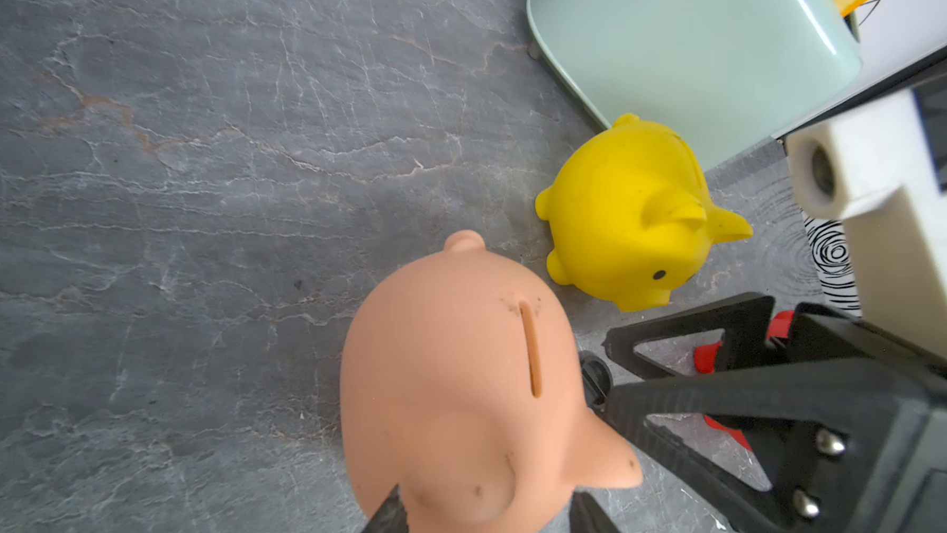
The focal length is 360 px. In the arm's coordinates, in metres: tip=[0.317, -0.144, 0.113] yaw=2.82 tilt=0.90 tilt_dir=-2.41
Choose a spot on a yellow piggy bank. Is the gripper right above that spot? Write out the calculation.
Yellow piggy bank: at (629, 210)
Where the gripper would land: (472, 499)
Gap right in the image ≈ 0.115 m
Gap up in the image ≈ 0.130 m
Image right, in the arm's axes = (cos(yaw), sin(yaw)) = (cos(2.82), sin(2.82)) = (-0.949, 0.316)
Image up, in the arm's axes = (-sin(yaw), cos(yaw)) = (-0.316, -0.949)
Move = gap right * image right + gap up * image up = 0.115 * (-0.949, 0.316) + 0.130 * (-0.316, -0.949) = (-0.150, -0.087) m
Goal = tip + move = (0.317, -0.144) + (-0.150, -0.087) = (0.167, -0.231) m
Distance to move = sqrt((-0.150)^2 + (-0.087)^2) = 0.173 m
Lined up (within 0.02 m)? 0.173 >= 0.02, so no
